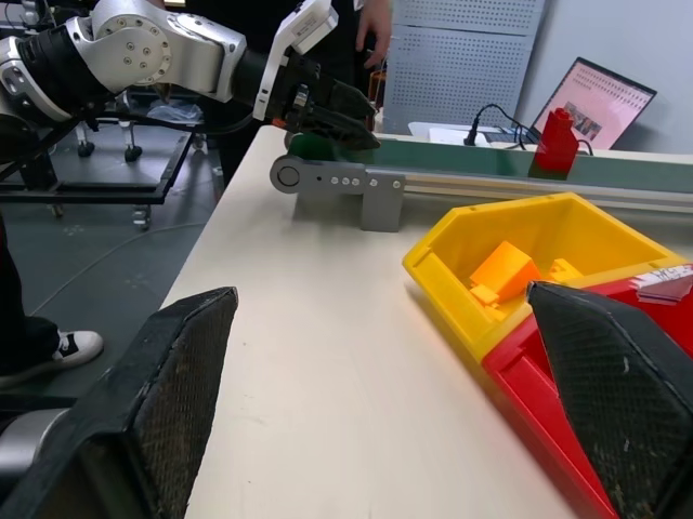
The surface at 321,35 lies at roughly 14.1 in from the camera.
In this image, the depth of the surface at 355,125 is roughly 16.0 in.
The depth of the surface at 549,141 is 17.8 in.
